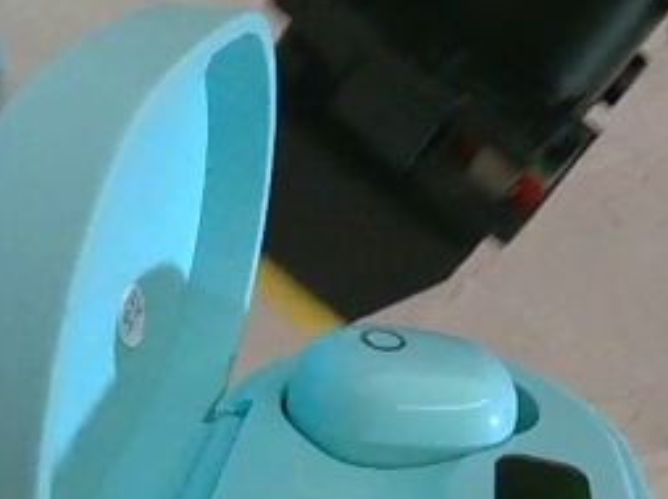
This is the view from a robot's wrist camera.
In a camera coordinate system whose z axis points into the scene, would the earbud at column 380, row 397 sit at a lower z than the lid?
no
Cutting a taut straight cable from the camera to each object, which object, the lid or the earbud at column 380, row 397, gets the shorter cable?
the lid
If the gripper is at the image centre, which way, right or left, must it move in the image to reach the lid?
left
Is it true or false that the earbud at column 380, row 397 lies on the side of the lid opposite the left?
true
